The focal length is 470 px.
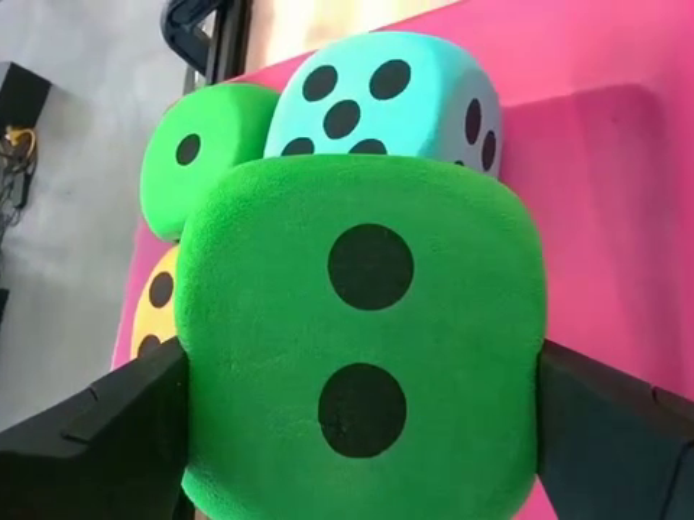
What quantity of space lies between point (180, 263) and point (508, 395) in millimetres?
69

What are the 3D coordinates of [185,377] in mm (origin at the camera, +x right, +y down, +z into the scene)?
(-31, 22, 86)

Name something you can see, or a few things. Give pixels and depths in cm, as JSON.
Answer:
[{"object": "teal die", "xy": [391, 100], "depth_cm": 17.5}]

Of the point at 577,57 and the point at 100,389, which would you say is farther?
the point at 577,57

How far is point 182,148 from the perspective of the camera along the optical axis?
0.753ft

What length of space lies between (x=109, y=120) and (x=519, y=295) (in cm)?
247.7

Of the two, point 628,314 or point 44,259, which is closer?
point 628,314

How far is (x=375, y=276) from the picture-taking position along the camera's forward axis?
9.1 centimetres

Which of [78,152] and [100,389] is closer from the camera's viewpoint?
[100,389]

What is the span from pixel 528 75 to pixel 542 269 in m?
0.175

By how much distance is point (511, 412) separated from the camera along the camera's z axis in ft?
0.293

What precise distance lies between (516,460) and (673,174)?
16.5cm

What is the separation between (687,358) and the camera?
180mm

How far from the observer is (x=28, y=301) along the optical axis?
2148 millimetres

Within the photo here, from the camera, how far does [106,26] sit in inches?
95.35

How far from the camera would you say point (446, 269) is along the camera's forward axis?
92mm

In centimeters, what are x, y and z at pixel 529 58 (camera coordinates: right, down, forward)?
(8.5, -9.4, 22.4)

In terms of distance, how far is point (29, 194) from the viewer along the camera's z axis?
2.413m
